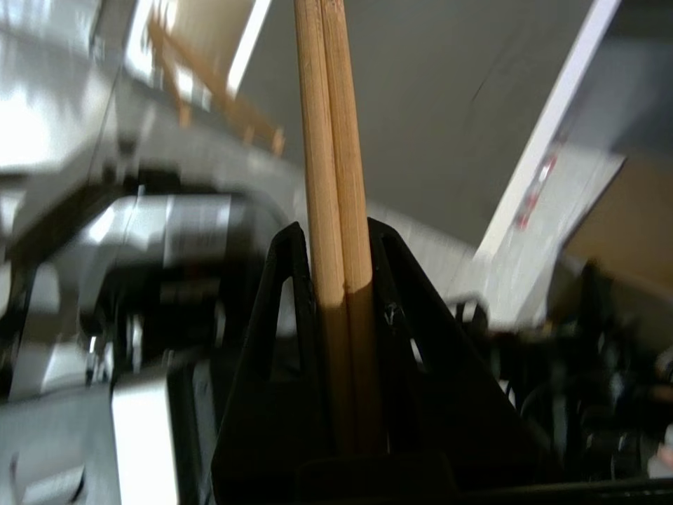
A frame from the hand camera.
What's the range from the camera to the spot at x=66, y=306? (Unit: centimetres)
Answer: 60.4 centimetres
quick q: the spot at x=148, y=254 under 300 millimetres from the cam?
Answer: no
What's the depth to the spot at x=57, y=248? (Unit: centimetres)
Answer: 58.9 centimetres
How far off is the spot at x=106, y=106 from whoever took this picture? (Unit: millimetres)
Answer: 792 millimetres
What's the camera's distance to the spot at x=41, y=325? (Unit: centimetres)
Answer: 59.8 centimetres
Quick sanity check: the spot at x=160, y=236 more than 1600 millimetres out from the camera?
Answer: no
